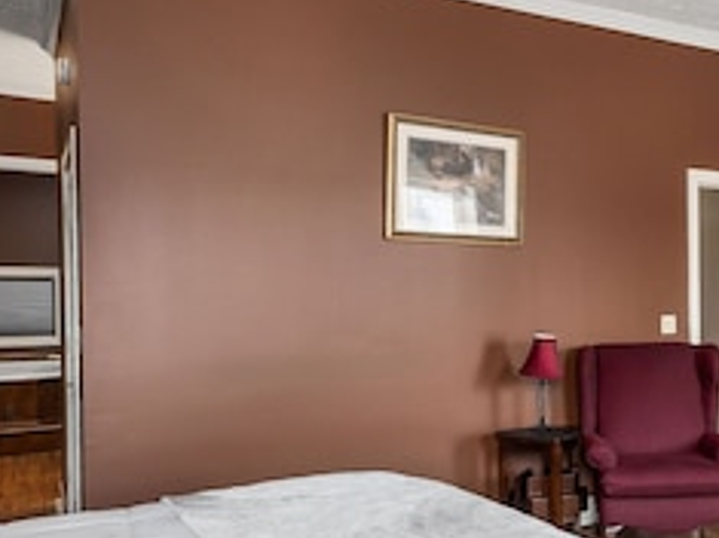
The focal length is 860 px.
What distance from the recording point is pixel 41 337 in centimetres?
833

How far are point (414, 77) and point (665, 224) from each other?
168 cm

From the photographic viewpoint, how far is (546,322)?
4475 millimetres

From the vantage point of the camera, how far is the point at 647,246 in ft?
15.5

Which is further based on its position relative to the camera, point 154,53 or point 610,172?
point 610,172

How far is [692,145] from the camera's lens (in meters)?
4.85

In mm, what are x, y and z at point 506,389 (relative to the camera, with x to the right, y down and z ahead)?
(766, 625, 4383)

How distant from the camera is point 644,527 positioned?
3660 millimetres

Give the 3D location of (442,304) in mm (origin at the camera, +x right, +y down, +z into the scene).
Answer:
(429, 176, 4292)

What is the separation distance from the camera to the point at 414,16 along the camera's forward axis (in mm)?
4333

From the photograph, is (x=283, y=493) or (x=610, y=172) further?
(x=610, y=172)

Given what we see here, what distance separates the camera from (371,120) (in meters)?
4.22

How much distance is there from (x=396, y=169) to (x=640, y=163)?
4.96 ft

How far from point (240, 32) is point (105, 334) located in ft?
4.58

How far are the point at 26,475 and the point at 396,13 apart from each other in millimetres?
4750

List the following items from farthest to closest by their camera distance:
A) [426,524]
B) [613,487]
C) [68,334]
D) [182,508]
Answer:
[68,334] → [613,487] → [182,508] → [426,524]

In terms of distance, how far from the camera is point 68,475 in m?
4.27

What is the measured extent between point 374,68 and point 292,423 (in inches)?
66.7

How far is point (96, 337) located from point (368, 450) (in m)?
1.24

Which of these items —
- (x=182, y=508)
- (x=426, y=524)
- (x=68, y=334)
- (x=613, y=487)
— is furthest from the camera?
(x=68, y=334)

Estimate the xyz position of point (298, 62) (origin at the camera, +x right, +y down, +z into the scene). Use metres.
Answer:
(-0.23, -0.92, 4.13)

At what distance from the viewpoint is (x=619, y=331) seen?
15.2 feet
